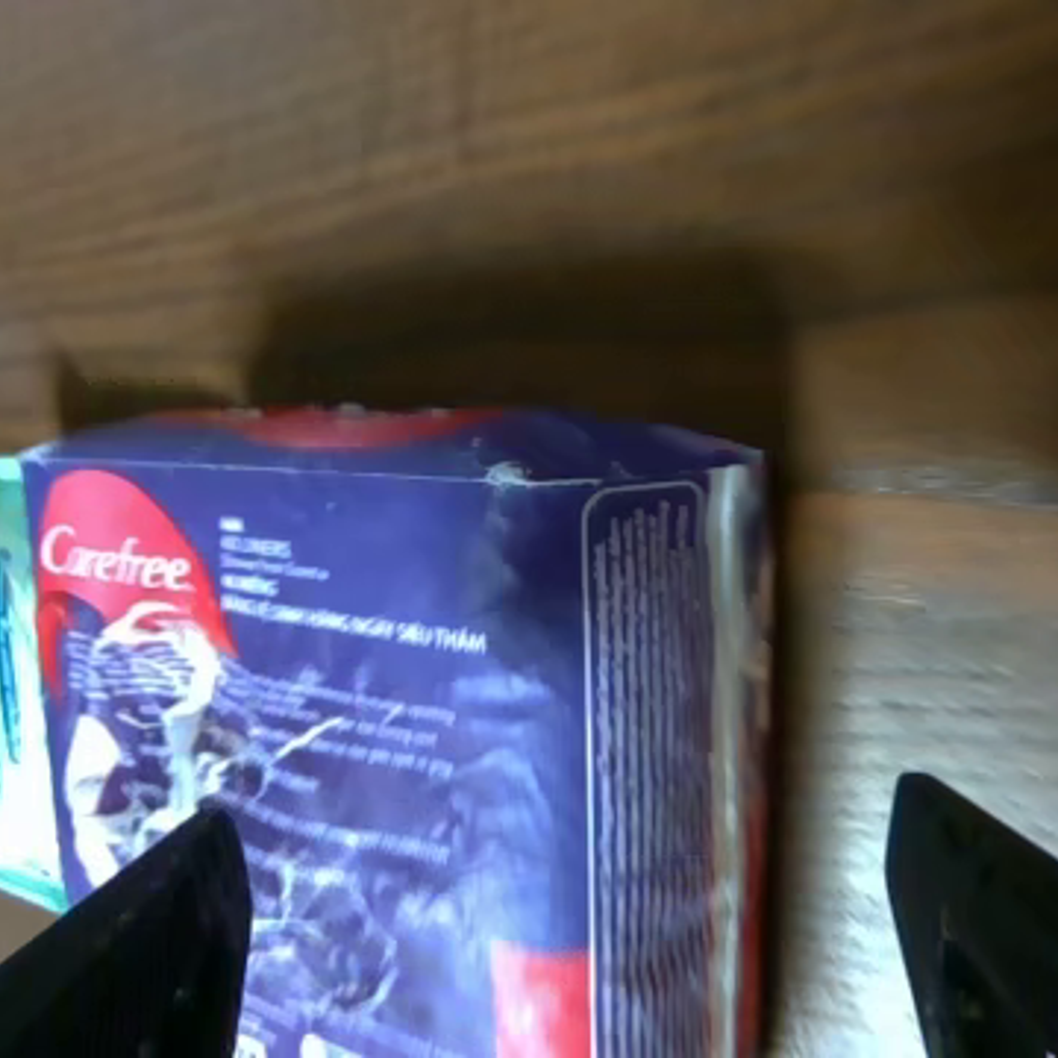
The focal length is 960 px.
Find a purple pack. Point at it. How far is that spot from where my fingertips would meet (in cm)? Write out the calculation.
Where the fingertips would meet: pixel (539, 875), depth ≈ 9.5 cm
Purple pack: pixel (404, 621), depth ≈ 12.0 cm
Ahead = object depth − fingertip depth = 12.0 − 9.5 = 2.5 cm
Right of the fingertips ≈ -1.7 cm
Down from the fingertips ≈ -2.3 cm
Distance = √(ahead² + right² + down²) = √(2.5² + (-1.7)² + (-2.3)²) = 3.8 cm
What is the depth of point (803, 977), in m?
0.157
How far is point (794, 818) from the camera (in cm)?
15.4
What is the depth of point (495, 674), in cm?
11.5
